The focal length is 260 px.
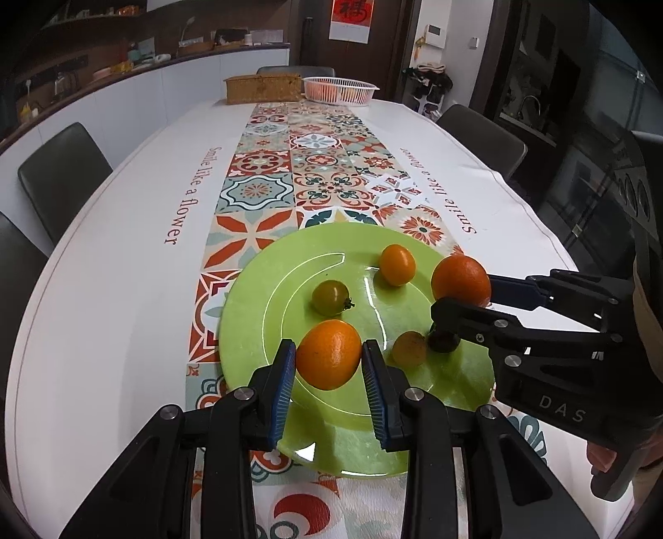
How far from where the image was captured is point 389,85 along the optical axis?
1.717 metres

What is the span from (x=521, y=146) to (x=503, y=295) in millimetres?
570

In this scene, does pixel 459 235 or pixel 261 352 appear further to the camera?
pixel 459 235

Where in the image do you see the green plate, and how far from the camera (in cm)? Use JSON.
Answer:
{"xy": [248, 331], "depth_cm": 17.1}

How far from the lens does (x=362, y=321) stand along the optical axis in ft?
0.655

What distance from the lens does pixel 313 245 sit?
22.9 cm

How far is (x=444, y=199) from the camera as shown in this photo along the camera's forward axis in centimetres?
35.1

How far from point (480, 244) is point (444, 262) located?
0.201 m

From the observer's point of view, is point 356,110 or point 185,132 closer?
point 185,132

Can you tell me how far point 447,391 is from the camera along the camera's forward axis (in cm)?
16.0

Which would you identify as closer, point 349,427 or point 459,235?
point 349,427

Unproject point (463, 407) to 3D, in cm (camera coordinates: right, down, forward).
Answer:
(9.5, 8.9, 14.7)

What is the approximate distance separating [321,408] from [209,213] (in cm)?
24.9

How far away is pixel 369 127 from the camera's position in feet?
1.769

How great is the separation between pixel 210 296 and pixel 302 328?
0.286 ft

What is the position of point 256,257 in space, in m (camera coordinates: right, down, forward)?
(-0.060, -0.020, 0.207)

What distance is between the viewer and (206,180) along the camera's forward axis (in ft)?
1.062

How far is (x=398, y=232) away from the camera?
247mm
